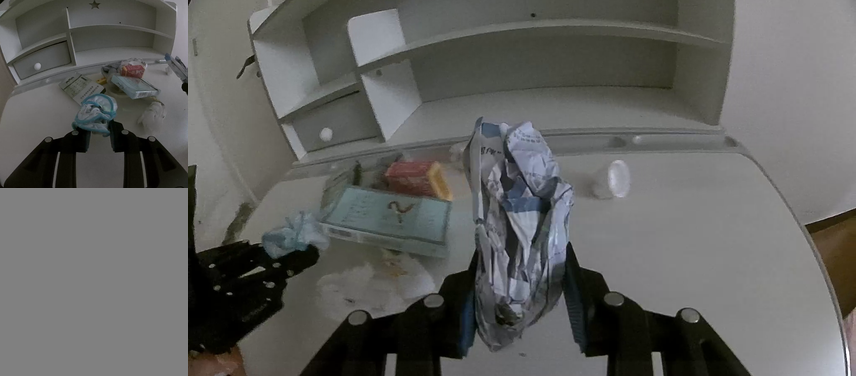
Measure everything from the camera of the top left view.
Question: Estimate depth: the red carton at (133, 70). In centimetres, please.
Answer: 16.2

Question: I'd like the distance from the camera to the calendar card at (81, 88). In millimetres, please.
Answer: 187

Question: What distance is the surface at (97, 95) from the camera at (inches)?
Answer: 4.3

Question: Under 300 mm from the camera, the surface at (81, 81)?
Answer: Yes

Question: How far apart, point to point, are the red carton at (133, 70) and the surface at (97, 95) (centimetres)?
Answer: 10.3

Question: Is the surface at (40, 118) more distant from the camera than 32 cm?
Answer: No

